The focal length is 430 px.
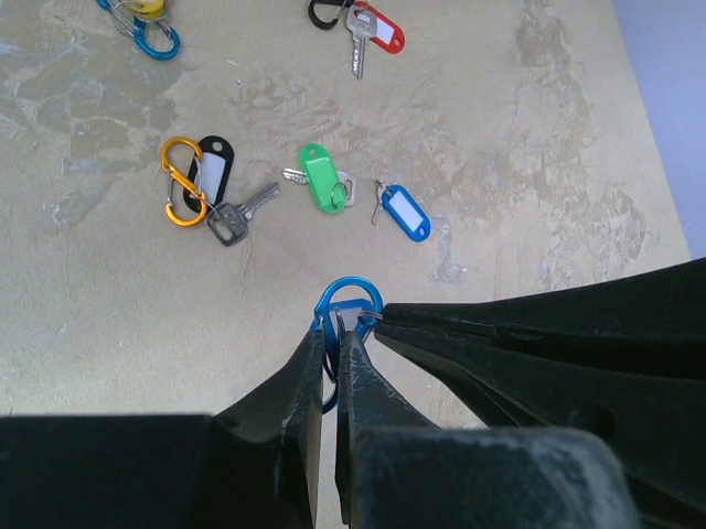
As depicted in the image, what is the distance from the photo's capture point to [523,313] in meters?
0.110

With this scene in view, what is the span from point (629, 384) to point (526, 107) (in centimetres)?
36.8

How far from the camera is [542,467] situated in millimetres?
31

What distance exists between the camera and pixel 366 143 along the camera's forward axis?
309mm

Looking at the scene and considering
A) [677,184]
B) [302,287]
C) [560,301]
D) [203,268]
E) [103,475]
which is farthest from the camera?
[677,184]

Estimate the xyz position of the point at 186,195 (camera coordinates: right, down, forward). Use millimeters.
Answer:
(-99, -42, 246)

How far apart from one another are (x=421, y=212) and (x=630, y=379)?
0.810 ft

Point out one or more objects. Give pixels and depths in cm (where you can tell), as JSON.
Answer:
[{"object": "table", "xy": [530, 132], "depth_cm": 39.2}, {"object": "blue-tagged key", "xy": [407, 213], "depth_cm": 31.6}, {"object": "green-tagged key", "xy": [321, 180], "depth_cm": 28.4}, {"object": "blue clip", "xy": [337, 285]}]

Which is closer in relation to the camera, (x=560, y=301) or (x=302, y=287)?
(x=560, y=301)

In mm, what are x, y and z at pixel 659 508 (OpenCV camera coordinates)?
(59, 48, 84)

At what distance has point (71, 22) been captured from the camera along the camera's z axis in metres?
0.227

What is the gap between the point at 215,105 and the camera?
0.852 feet

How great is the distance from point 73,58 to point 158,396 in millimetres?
187

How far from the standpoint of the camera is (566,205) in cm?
40.8

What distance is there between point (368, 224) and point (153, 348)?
0.158 meters

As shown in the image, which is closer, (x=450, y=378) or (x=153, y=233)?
(x=450, y=378)

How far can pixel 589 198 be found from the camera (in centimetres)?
42.6

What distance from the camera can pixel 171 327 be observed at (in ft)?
0.783
